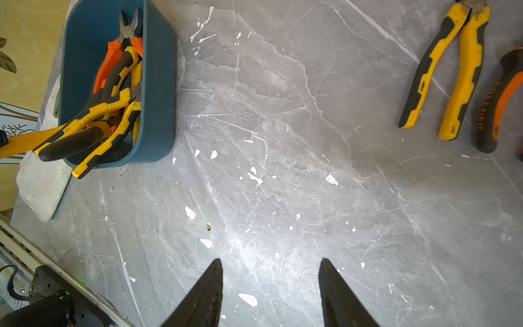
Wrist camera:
Operator: If you stood in front of the camera, facing it, which way, left or right, would you turn your head to look straight at the pliers near x=469, y=14? Return JSON.
Robot: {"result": "left"}
Operator: If someone wants to set a spoon beside the pliers near x=469, y=14 on the same side as the gripper, which side, right or left, in the camera's view should they use? Return JSON.
Robot: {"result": "left"}
